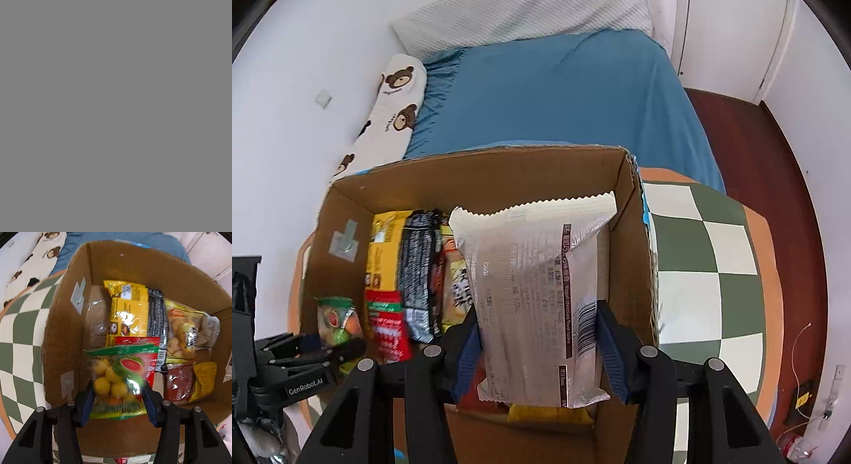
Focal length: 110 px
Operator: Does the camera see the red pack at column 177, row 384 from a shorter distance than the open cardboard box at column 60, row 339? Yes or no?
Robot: No
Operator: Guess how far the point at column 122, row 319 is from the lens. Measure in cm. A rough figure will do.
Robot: Approx. 15 centimetres
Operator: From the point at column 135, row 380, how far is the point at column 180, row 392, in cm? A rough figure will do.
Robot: Approx. 15 centimetres
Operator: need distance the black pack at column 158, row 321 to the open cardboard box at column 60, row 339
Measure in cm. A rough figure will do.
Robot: Approx. 14 centimetres
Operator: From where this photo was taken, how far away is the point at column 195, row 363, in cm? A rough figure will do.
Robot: Approx. 18 centimetres
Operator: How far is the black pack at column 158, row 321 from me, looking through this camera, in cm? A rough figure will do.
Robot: Approx. 16 centimetres
